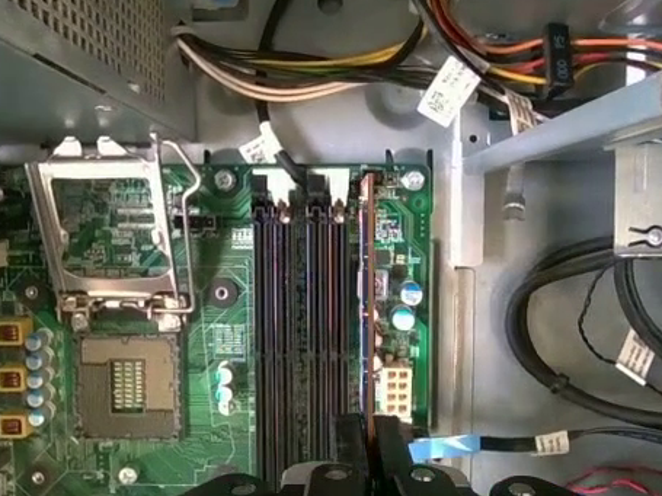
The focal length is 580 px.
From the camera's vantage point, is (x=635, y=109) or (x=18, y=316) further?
(x=18, y=316)

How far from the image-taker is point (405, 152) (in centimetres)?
23.1

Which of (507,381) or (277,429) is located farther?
(507,381)

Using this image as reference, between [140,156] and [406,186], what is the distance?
9.7 cm

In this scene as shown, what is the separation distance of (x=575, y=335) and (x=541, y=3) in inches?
5.23

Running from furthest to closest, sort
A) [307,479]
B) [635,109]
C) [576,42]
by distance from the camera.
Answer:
1. [576,42]
2. [307,479]
3. [635,109]

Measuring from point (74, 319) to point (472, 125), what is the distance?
0.172 metres

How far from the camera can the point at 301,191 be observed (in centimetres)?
20.8

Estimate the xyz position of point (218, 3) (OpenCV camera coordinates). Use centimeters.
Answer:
(-4.4, -9.6, 22.7)

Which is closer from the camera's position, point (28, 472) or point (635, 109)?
point (635, 109)

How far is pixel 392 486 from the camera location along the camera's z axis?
11.4cm

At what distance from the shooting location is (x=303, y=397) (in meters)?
0.221

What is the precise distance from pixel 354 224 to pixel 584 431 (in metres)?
0.120

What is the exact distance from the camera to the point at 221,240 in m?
0.222

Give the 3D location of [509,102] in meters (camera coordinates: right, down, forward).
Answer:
(0.058, -0.047, 0.188)

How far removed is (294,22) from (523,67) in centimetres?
9.0

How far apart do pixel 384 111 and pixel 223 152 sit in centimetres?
6.7

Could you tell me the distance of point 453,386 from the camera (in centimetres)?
23.9

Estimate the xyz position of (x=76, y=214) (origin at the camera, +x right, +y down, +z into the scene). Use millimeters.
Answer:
(-99, -13, 222)

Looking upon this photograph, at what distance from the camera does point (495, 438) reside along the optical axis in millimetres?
227

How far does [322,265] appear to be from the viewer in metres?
0.218

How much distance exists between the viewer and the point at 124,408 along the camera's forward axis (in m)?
0.225

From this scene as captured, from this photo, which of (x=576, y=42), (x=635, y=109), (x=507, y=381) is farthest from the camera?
(x=507, y=381)
